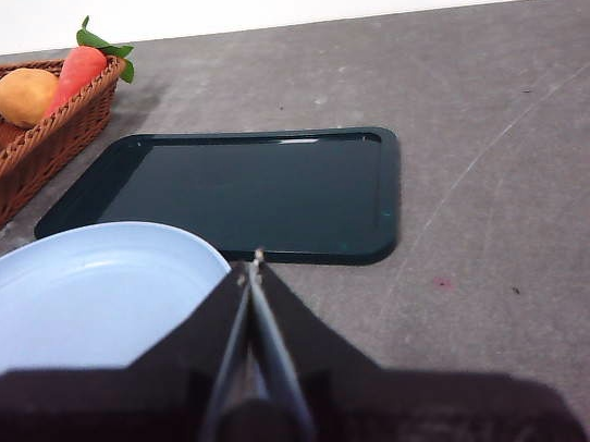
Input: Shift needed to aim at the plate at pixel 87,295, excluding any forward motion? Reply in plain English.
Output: 10.3 cm to the left and 10.9 cm down should do it.
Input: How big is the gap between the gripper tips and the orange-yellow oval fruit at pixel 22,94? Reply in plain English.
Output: Looks like 43.7 cm.
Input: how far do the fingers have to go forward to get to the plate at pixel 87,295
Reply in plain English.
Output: About 14.9 cm, forward only.
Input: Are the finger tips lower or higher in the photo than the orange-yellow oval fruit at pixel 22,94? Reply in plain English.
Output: In the photo, the finger tips appear lower than the orange-yellow oval fruit at pixel 22,94.
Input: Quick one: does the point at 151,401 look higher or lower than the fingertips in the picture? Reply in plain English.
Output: The point at 151,401 is lower in the picture.
